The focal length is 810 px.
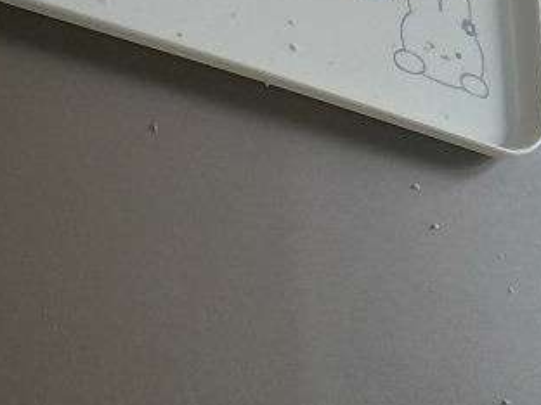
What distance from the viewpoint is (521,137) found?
16.70 inches

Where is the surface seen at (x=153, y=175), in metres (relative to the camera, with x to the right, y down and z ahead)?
(-0.046, -0.011, 0.316)

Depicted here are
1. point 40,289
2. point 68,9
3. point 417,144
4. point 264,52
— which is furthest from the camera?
point 417,144

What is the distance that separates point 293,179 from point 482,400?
13.1cm

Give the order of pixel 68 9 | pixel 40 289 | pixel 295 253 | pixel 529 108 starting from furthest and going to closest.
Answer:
pixel 529 108, pixel 295 253, pixel 68 9, pixel 40 289

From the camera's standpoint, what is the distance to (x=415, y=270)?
1.211ft

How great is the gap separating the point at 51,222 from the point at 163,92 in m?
0.076

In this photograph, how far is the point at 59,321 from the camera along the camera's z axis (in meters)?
0.277

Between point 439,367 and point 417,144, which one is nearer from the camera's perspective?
point 439,367

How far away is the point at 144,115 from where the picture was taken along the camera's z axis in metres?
0.323

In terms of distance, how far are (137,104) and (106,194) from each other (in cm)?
4.2

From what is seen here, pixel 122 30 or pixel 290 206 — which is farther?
pixel 290 206

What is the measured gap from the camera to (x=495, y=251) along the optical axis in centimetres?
39.8

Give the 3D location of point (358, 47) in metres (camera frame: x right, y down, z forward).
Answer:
(0.040, -0.072, 0.393)

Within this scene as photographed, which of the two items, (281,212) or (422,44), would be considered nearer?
(281,212)

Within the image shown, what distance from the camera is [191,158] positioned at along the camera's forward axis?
0.328m

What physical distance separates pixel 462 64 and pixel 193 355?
219 mm

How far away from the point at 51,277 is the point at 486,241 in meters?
0.216

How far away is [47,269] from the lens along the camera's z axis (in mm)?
281

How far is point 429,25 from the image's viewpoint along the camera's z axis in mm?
424

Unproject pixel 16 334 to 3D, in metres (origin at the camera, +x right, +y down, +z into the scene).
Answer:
(-0.087, 0.045, 0.268)

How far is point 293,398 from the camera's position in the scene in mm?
315

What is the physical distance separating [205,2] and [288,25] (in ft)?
0.137
